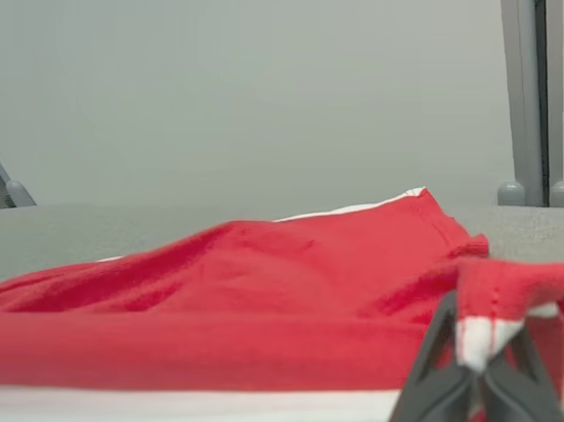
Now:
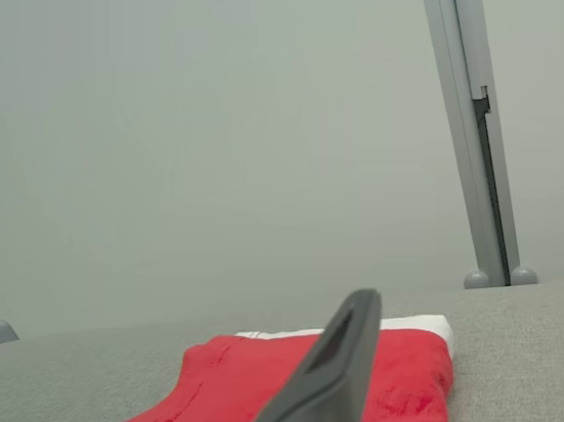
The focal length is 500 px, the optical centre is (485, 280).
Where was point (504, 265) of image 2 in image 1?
[544, 177]
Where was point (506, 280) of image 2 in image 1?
[544, 196]
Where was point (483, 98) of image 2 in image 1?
out of view
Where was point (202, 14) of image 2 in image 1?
out of view
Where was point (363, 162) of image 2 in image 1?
[395, 39]
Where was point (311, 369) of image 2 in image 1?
on the gripper
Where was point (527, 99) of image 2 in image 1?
out of view
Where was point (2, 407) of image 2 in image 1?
out of view
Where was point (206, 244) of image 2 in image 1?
[219, 120]
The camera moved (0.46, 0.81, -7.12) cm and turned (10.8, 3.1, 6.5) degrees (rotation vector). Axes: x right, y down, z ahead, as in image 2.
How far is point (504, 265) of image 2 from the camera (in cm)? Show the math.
Same point in image 1: (544, 177)
Lens distortion: small
Without the rotation = (544, 177) rotated by (-10.8, -3.1, -6.5) degrees = (509, 268)
Parallax in x = 509 - 504 = 5 px, too small to triangulate
Depth ~ 75.2 cm
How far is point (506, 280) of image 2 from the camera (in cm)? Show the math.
Same point in image 1: (544, 196)
Lens distortion: small
Without the rotation = (544, 196) rotated by (-10.8, -3.1, -6.5) degrees = (512, 287)
Parallax in y = 287 - 280 = 7 px, too small to triangulate
Depth ~ 76.4 cm
